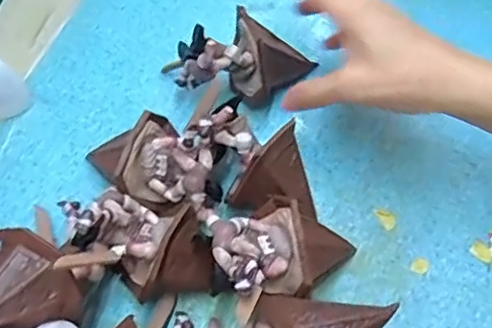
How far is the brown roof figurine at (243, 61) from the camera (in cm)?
39.8
